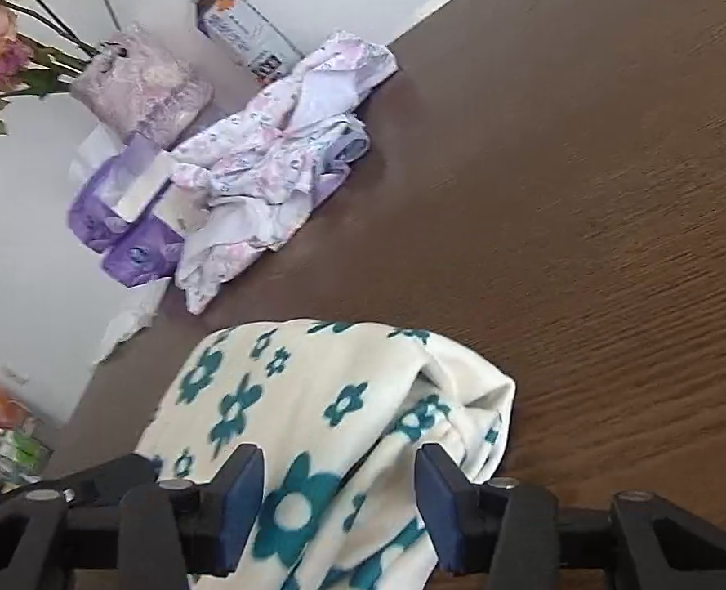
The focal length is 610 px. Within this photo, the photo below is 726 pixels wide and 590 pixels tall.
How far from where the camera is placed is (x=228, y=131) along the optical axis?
1.717 feet

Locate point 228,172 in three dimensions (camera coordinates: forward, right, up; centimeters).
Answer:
(50.1, -11.3, 10.4)

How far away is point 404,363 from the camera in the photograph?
0.151 m

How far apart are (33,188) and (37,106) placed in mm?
208

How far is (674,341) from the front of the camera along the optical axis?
169mm

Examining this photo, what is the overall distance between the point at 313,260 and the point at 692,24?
0.911 ft

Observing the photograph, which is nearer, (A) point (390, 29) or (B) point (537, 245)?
(B) point (537, 245)

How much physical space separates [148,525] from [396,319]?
21.9cm

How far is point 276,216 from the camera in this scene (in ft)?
1.567

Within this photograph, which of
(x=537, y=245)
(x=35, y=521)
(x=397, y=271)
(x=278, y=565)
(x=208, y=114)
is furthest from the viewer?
(x=208, y=114)

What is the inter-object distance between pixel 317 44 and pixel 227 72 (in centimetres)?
12.1

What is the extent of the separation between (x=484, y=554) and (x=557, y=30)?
36.6cm

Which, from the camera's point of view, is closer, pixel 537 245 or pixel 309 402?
pixel 309 402

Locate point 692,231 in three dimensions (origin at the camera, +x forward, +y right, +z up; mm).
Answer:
(188, 114, 22)

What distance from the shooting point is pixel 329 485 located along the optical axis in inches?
5.93

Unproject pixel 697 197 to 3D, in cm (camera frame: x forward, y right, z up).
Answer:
(19.6, 12.1, 3.6)

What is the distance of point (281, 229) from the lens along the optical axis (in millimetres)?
472

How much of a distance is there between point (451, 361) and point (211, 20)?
1.971 feet

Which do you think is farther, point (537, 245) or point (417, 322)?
point (417, 322)

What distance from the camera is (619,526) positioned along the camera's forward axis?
7.8 cm

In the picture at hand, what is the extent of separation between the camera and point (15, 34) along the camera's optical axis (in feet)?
1.857

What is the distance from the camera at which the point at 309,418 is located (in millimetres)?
160

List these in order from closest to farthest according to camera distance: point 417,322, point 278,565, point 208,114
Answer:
point 278,565 → point 417,322 → point 208,114
